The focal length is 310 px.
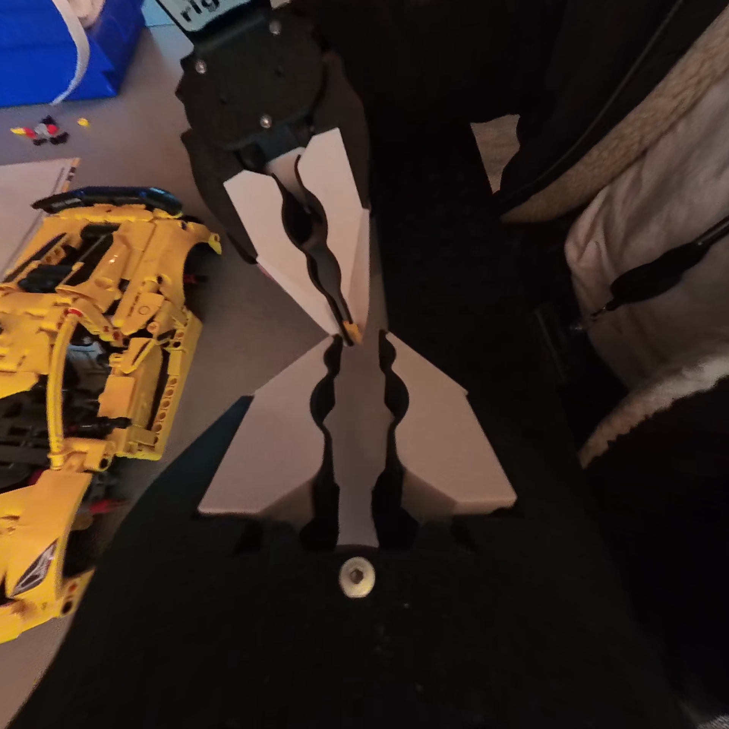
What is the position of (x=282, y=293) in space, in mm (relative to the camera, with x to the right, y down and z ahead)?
(-66, -57, 247)

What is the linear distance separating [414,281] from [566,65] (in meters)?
0.186

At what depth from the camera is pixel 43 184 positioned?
309mm

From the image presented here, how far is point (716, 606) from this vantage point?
135 millimetres

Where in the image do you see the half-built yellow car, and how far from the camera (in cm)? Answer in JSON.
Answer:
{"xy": [94, 355], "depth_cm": 18.7}

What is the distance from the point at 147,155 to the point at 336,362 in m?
0.370

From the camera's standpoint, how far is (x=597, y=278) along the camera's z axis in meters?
0.237

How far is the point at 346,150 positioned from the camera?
0.485ft

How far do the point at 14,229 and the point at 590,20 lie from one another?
0.480 metres

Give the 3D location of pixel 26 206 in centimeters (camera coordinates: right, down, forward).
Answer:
(-32.6, -15.3, 29.5)

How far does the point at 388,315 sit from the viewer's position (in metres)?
0.222

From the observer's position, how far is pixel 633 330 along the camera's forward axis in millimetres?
199

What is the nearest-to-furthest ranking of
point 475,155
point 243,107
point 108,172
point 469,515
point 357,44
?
point 469,515
point 243,107
point 357,44
point 475,155
point 108,172

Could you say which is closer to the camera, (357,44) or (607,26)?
(607,26)

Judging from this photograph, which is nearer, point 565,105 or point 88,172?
point 565,105

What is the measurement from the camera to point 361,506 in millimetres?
183

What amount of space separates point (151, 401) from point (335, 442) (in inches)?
4.70

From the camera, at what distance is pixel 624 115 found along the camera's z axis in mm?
198
